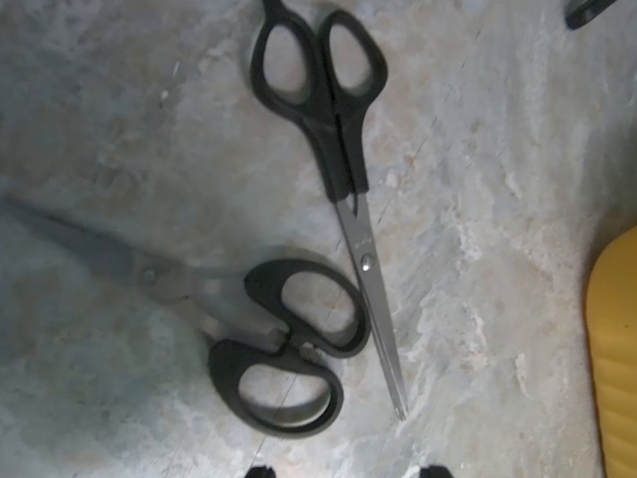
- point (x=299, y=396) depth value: 0.136 meters.
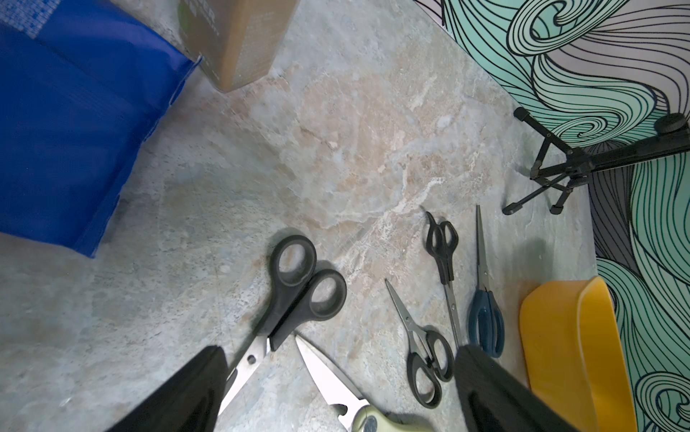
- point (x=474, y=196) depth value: 0.314 meters.
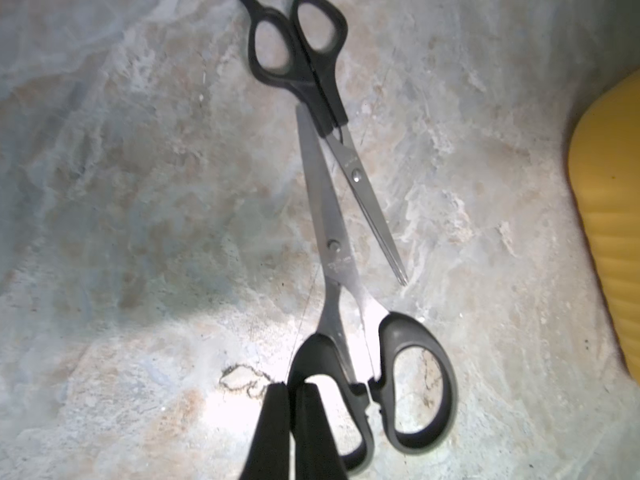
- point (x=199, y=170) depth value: 0.127 meters.
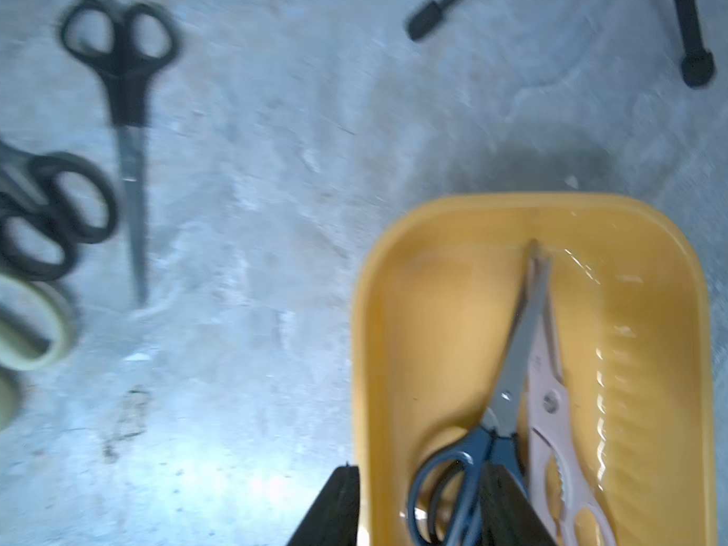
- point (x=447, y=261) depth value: 0.207 meters.
